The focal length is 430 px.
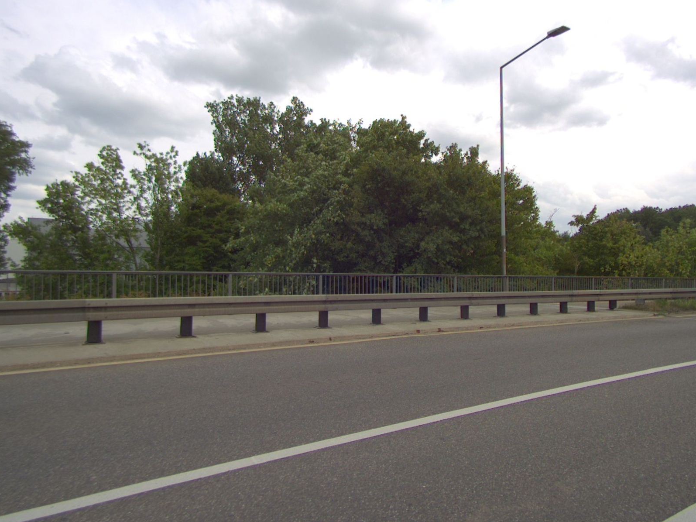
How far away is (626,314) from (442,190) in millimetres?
7473

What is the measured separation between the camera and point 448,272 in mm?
14083

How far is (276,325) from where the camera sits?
8.41m

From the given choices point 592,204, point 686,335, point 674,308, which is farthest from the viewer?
point 592,204

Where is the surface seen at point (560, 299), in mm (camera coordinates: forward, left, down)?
(12684, -6231, 1082)

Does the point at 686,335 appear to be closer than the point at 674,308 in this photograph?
Yes

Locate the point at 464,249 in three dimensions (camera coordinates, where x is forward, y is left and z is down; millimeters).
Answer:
(16943, -4564, -432)

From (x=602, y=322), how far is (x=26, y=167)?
309 feet

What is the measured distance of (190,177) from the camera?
4177cm

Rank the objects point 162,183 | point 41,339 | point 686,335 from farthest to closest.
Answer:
point 162,183, point 686,335, point 41,339

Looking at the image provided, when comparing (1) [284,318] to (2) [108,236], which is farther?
(2) [108,236]

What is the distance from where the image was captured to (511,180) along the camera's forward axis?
21000mm

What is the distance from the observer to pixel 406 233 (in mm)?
17678

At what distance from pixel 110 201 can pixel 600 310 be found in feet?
111

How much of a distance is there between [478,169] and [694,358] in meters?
12.2

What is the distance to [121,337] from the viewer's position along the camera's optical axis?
6.84 meters

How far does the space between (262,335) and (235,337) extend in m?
0.45

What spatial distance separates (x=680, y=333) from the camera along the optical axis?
936cm

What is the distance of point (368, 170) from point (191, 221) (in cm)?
2658

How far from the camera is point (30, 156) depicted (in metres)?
78.2

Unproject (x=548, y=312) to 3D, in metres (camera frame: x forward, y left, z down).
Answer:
(11.84, -5.51, 1.36)

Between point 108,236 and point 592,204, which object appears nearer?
point 592,204

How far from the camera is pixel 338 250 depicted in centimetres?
1734
